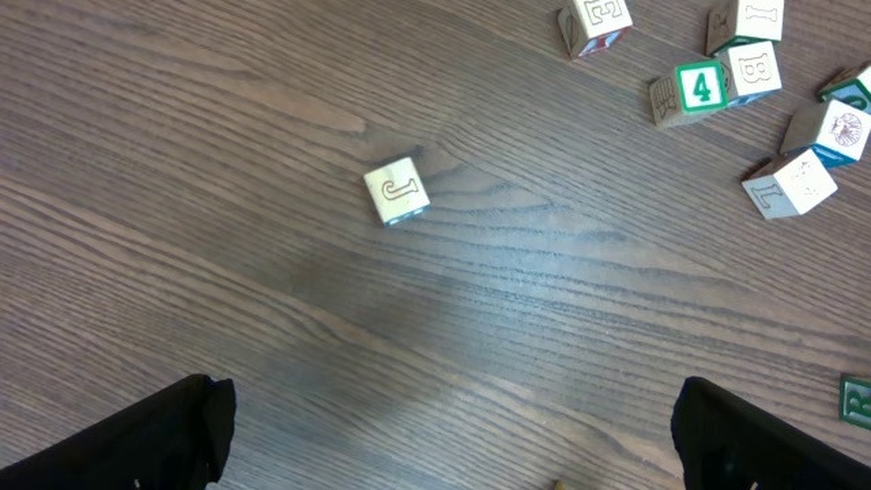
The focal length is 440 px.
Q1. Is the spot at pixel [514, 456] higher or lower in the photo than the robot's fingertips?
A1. Lower.

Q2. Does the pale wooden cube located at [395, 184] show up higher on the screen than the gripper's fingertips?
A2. Yes.

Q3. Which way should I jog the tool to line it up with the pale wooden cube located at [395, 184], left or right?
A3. Left.

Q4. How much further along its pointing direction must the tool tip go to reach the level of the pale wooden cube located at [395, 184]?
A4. 17.5 cm.

